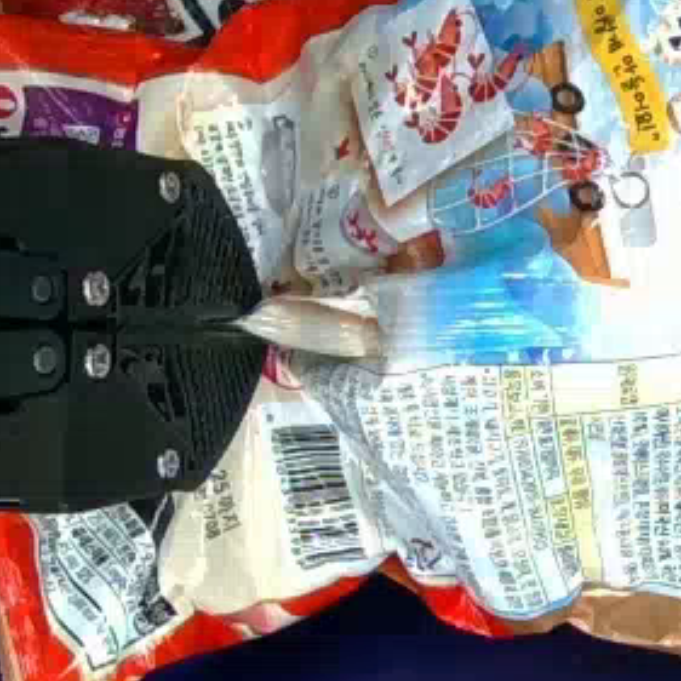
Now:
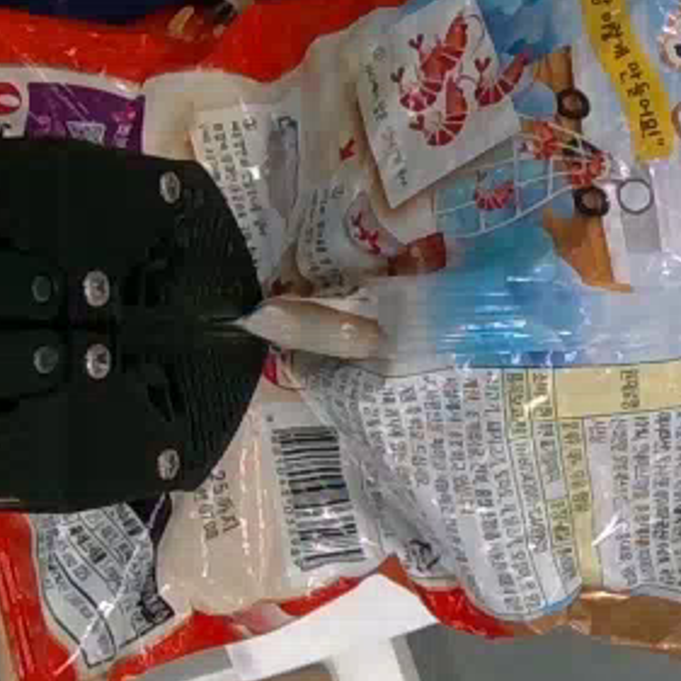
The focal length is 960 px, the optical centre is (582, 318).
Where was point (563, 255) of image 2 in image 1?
moved
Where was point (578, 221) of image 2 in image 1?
moved
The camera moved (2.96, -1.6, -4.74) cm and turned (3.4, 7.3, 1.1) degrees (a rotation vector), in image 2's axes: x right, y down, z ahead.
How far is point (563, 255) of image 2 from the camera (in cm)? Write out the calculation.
Same point in image 1: it moved, so can't triangulate
Depth by eye ≈ 15.1 cm
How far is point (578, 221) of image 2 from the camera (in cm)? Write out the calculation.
Same point in image 1: it moved, so can't triangulate
Depth by eye ≈ 15.1 cm
